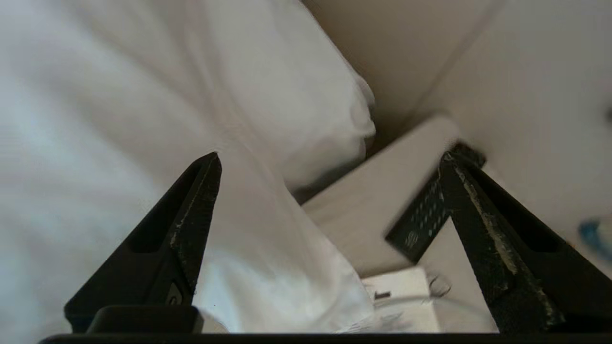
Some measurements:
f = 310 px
What's the depth to the remote control at <420, 220>? A rough figure will do. Don't use digits. -> forty-two centimetres
Please give distance of the remote control at <420, 220> from the spot at pixel <390, 249>. A rough figure will do. Don't use digits. -> six centimetres
what is distance between the spot at pixel <344, 242> and the spot at pixel <388, 164>
A rough figure will do. Don't use digits. -> thirteen centimetres
